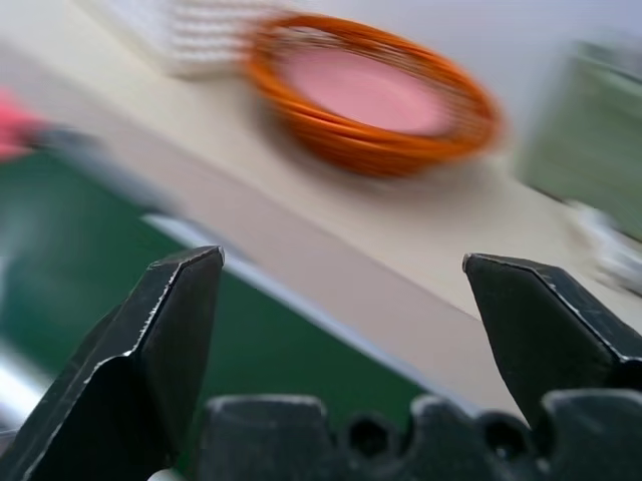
Q: the depth at the spot at <28, 401>? Round it.
A: Roughly 12 centimetres
Q: Give the range difference of the spot at <22, 156> relative to the spot at <559, 323>. Round it.
A: Roughly 12 centimetres
Q: Estimate the true distance between the spot at <524, 262> and the spot at <202, 375>. Round it.
A: Roughly 7 centimetres
